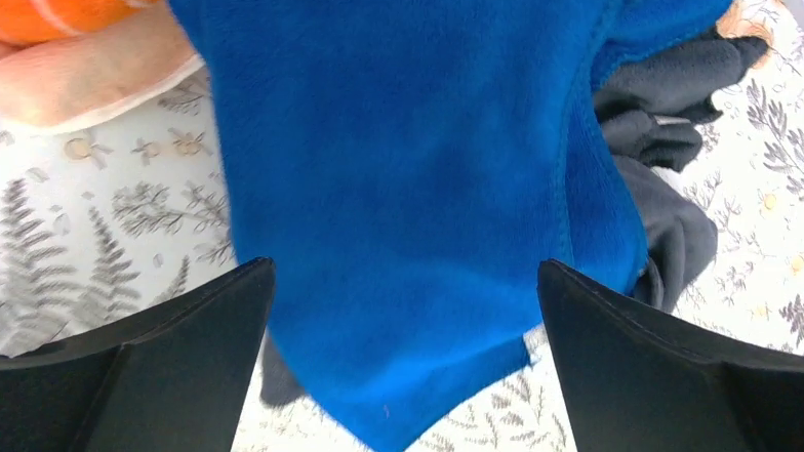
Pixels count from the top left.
how far till the fingertips are even with the blue towel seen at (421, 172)
Answer:
About 3.9 centimetres
Which way, and how far, should the hand shift sideways to be centered on the blue towel?
Answer:
Right by 0.6 centimetres
